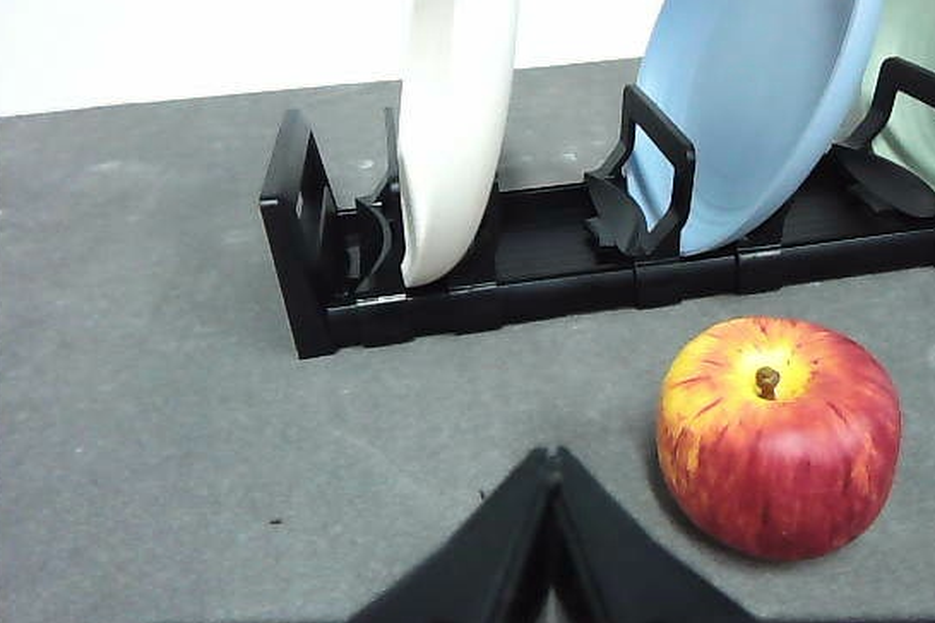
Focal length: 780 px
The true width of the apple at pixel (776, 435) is 7.0cm.
